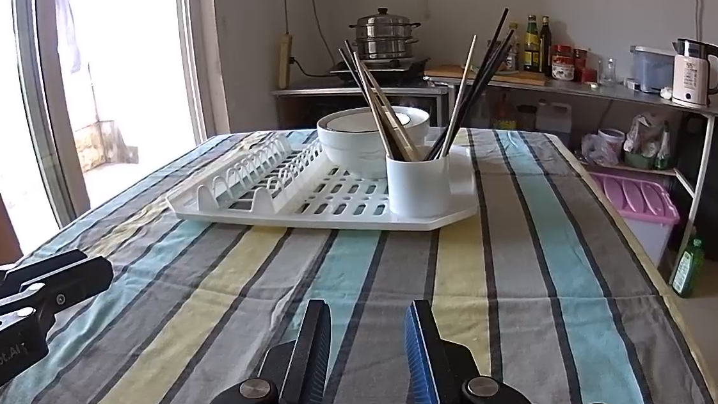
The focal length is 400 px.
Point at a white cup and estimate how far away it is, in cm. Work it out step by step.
Pixel: (418, 187)
Opposite edges: (388, 188), (450, 187)
Size in the image = √((450 − 388)² + (188 − 187)²) = 62 px
Real size ≈ 6.4 cm
Distance from the camera = focal length × real size ÷ size in the image = 400 × 6.4 ÷ 62 = 41.3 cm
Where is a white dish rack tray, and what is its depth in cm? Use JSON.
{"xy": [333, 196], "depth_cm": 48.5}
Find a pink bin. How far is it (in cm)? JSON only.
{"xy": [642, 204], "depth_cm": 120.7}
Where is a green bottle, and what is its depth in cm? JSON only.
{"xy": [692, 259], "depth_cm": 110.4}
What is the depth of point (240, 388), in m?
0.077
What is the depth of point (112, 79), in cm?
269.8
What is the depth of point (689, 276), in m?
1.129
